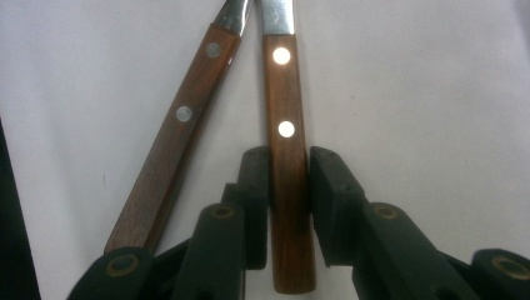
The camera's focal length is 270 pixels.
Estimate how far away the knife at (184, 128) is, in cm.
9.9
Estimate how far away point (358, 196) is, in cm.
6.8
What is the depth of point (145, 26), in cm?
11.4
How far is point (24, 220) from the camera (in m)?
0.111
